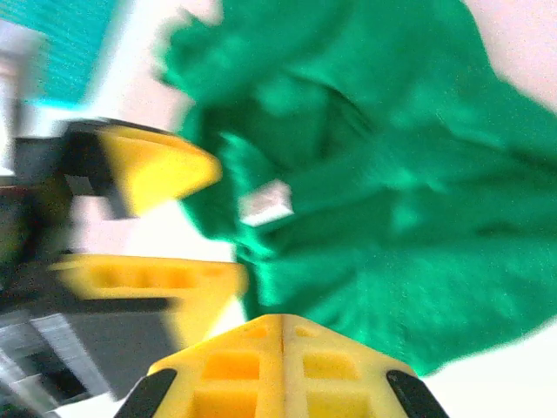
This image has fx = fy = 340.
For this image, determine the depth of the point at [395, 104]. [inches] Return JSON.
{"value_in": 8.5}
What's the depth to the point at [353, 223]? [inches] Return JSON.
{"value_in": 9.0}
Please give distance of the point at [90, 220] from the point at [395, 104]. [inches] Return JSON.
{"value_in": 14.9}
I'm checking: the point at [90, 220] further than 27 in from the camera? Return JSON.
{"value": false}
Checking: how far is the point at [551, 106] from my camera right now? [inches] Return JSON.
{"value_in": 8.1}
